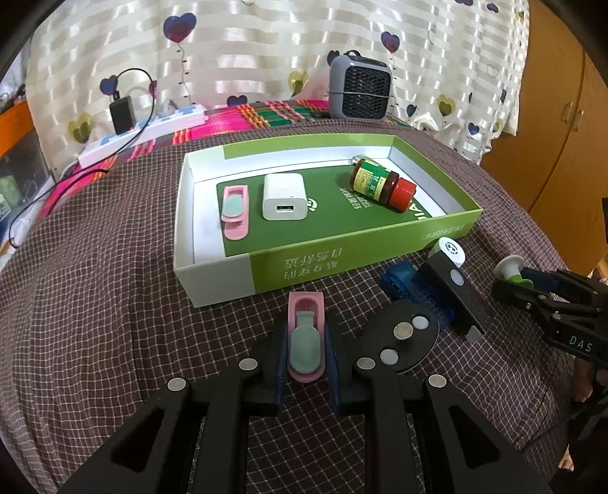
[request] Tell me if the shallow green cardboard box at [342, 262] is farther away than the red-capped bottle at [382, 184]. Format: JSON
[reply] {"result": false}
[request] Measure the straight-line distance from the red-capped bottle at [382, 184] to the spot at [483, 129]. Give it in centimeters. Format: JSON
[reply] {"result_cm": 83.0}
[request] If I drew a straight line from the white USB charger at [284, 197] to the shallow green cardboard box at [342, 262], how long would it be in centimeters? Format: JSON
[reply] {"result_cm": 6.3}
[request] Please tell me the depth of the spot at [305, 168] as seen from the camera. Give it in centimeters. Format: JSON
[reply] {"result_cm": 22.8}
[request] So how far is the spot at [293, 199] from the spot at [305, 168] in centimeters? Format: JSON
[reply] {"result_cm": 8.3}
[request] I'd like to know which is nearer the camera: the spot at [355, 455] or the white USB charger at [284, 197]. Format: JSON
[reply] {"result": "spot at [355, 455]"}
